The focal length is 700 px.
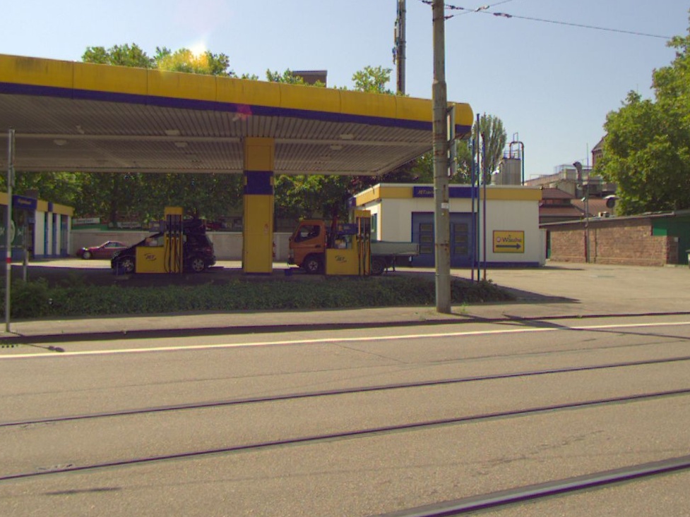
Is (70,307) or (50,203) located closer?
(70,307)

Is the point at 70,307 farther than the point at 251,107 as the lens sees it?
No

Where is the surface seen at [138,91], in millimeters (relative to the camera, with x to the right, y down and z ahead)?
(-5222, -4040, 16966)

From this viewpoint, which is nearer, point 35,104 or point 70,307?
point 70,307

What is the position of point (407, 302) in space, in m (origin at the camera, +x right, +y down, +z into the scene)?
(1.39, 0.97, 16.19)

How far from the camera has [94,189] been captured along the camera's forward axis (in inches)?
2241

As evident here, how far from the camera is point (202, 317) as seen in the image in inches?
508

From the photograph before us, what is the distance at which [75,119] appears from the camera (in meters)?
20.9

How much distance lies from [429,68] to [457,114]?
19.2 feet

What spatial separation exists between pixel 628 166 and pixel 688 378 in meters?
44.4

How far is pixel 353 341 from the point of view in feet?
34.1

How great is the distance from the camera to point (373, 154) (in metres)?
30.7

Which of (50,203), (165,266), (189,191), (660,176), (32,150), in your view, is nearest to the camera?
(165,266)

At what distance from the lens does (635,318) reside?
14810 mm

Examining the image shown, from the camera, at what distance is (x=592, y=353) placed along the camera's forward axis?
9570mm

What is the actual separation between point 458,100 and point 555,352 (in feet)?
42.8

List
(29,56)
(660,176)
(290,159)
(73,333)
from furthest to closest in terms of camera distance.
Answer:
(660,176)
(290,159)
(29,56)
(73,333)

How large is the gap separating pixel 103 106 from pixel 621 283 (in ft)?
60.7

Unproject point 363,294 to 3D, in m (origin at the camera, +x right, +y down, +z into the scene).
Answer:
(0.41, 0.84, 17.14)

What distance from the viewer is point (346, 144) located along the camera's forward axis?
88.0ft

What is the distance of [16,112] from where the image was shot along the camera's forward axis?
19.7m

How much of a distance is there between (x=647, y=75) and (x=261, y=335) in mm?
50625

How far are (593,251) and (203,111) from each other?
40.6 meters
